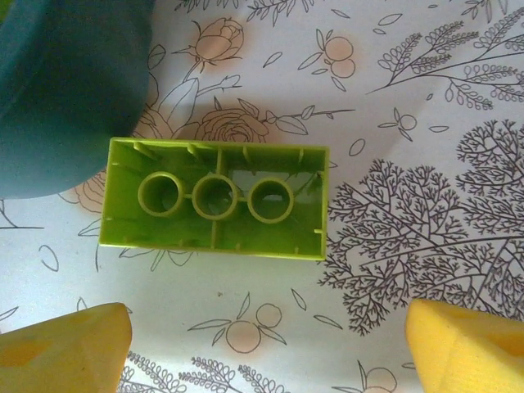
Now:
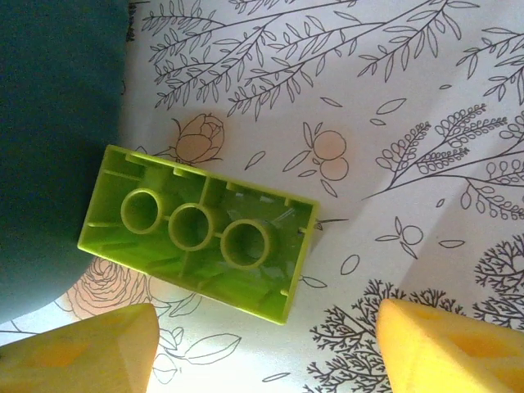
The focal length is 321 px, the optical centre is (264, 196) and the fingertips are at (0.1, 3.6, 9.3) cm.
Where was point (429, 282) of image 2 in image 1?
[422, 160]
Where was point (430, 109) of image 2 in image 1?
[421, 23]
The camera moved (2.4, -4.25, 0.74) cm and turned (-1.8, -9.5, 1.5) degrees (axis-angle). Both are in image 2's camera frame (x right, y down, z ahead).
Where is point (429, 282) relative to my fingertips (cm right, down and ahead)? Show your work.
Same point in image 1: (422, 160)
Lens distortion: small
Without the rotation = (422, 160) rotated by (1.8, 9.5, -1.5) degrees = (494, 140)
Shift in y = 140 - 282 = -142 px
Pixels from centre = 140 - 196 = -56 px
Depth = (focal length × move down - pixels from centre × move ahead) / shift = (321 × (-4.25) - (-56) × 0.74) / (-142) = (-1364.25 - (-41.44)) / (-142) = -1322.81 / (-142) = 9.3 cm
Right of the camera = (x - centre x) × depth / focal length = (429 - 264) × 9.3 / 321 = 4.8 cm
Down from the camera = (y - centre y) × depth / focal length = (282 - 196) × 9.3 / 321 = 2.5 cm
From the fingertips = (right, down, depth) - fingertips = (4.8, 2.5, 9.3) - (0.1, 3.6, 9.3) = (4.7, -1.1, 0.0) cm
Is that point where the fingertips would close? maybe
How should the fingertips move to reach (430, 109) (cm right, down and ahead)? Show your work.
Same point in image 1: (421, 23)
Lens distortion: small
Without the rotation = (421, 23) rotated by (1.8, 9.5, -1.5) degrees = (492, -15)
Shift in y = -15 - 109 = -124 px
Pixels from centre = -15 - 196 = -211 px
Depth = (focal length × move down - pixels from centre × move ahead) / shift = (321 × (-4.25) - (-211) × 0.74) / (-124) = (-1364.25 - (-156.14)) / (-124) = -1208.11 / (-124) = 9.7 cm
Right of the camera = (x - centre x) × depth / focal length = (430 - 264) × 9.7 / 321 = 5.0 cm
Down from the camera = (y - centre y) × depth / focal length = (109 - 196) × 9.7 / 321 = -2.6 cm
From the fingertips = (right, down, depth) - fingertips = (5.0, -2.6, 9.7) - (0.1, 3.6, 9.3) = (4.9, -6.2, 0.4) cm
Is that point where the fingertips would close? no
